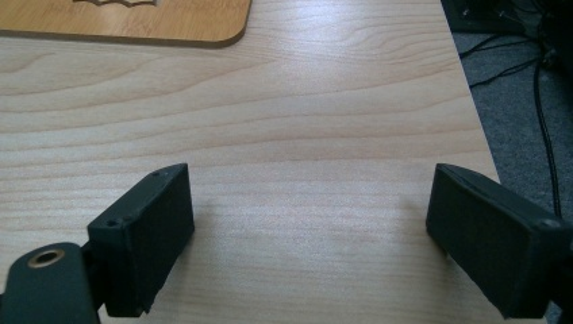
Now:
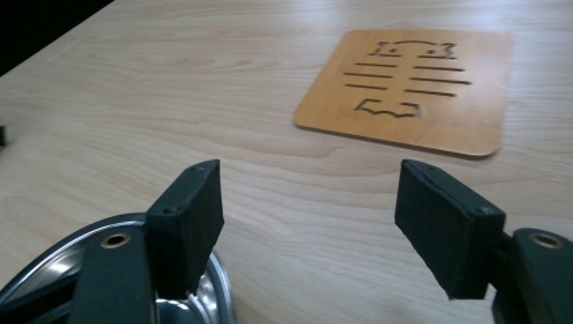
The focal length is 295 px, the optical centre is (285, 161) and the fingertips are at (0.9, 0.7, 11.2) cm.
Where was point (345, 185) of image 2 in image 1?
[48, 103]
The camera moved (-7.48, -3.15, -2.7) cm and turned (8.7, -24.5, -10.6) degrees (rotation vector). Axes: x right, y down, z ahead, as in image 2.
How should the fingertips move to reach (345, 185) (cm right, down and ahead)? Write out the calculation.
In image 1: (48, 103)
Lens distortion: small
With the camera's turn undone = (48, 103) rotated by (-8.7, 24.5, 10.6) degrees = (220, 132)
Parallax in x = 220 - 345 = -125 px
Pixels from centre = 220 - 285 = -65 px
Depth = (focal length * move right - pixels from centre * move ahead) / parallax = (295 * (-7.48) - (-65) * (-2.7)) / (-125) = (-2206.6 - 175.5) / (-125) = -2382.1 / (-125) = 19.1 cm
Right of the camera = (x - centre x) * depth / focal length = (345 - 285) * 19.1 / 295 = 3.9 cm
Down from the camera = (y - centre y) * depth / focal length = (185 - 161) * 19.1 / 295 = 1.6 cm
Offset = (right, down, depth) - fingertips = (3.9, 1.6, 19.1) - (0.9, 0.7, 11.2) = (3.0, 0.9, 7.9) cm
Would closing now pinch that exact spot? no
